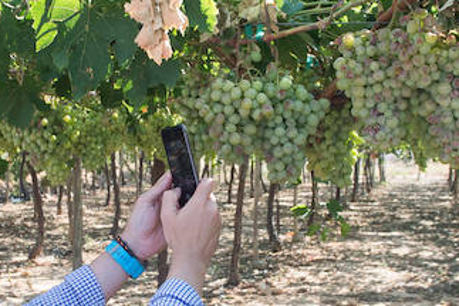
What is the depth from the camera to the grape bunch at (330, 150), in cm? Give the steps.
Edge pixels: (346, 103), (324, 183)
True span across the view ≈ 31.3 cm
Span in the image = sqrt((346 - 324)^2 + (183 - 103)^2) = 83 px
Focal length ≈ 810 px
Depth = focal length * true span / span in the image = 810 * 31.3 / 83 = 305.5 cm
